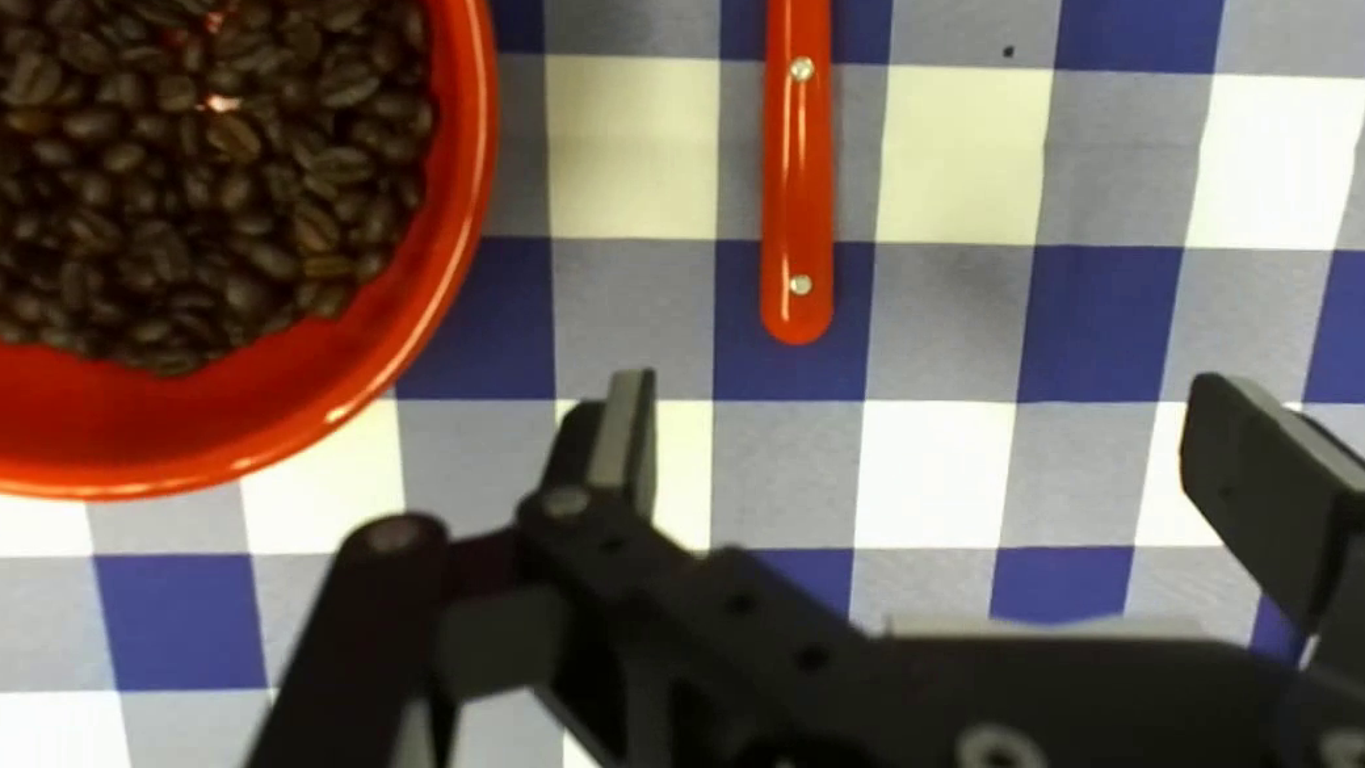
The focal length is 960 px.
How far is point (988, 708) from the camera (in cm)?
8.0
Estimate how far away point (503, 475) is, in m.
0.253
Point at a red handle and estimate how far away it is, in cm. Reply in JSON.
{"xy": [798, 166], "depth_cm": 22.4}
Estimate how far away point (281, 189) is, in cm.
21.3
